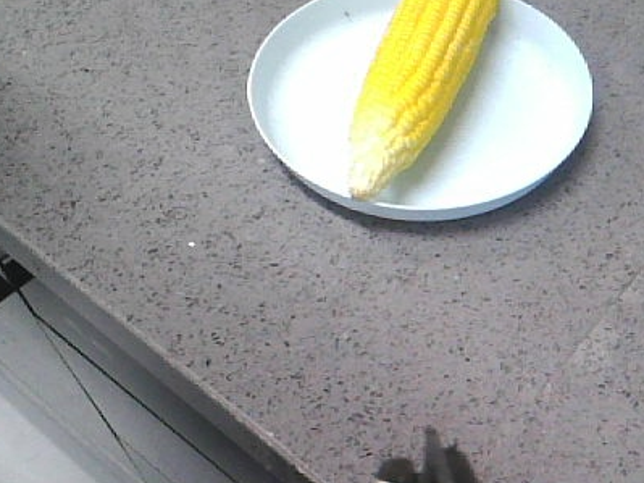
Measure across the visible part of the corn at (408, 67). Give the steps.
Real size ≈ 4.6 cm
Edges: (376, 51), (457, 92)
Size in the image = √((457 − 376)² + (92 − 51)²) = 91 px
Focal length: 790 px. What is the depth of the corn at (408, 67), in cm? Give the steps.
Depth = focal length × real size ÷ size in the image = 790 × 4.6 ÷ 91 = 39.9 cm
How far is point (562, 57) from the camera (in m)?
0.45
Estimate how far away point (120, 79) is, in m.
0.45
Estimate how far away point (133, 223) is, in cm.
39.2
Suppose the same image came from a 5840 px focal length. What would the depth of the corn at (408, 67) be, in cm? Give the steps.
Depth = focal length × real size ÷ size in the image = 5840 × 4.6 ÷ 91 = 295.2 cm
